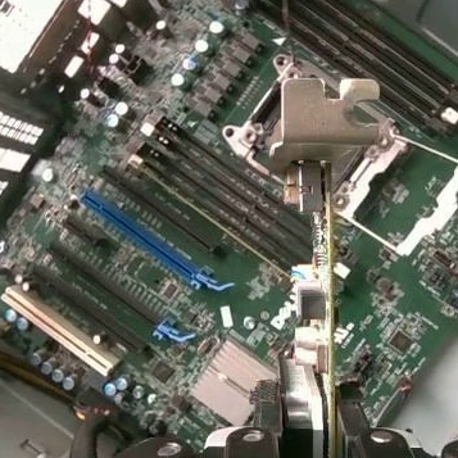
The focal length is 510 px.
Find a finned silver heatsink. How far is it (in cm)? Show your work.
Position in the image: (227, 385)
Opposite edges: (213, 412), (252, 355)
Apparent span = sqrt((252 - 213)^2 + (412 - 355)^2) = 69 px
Real span: about 4.5 cm
Distance = focal length * real span / apparent span = 510 * 4.5 / 69 = 33.3 cm
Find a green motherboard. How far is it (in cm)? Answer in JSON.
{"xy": [163, 178], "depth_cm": 31.0}
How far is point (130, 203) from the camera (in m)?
0.33
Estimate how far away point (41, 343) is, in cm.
34.0
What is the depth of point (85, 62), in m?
0.32
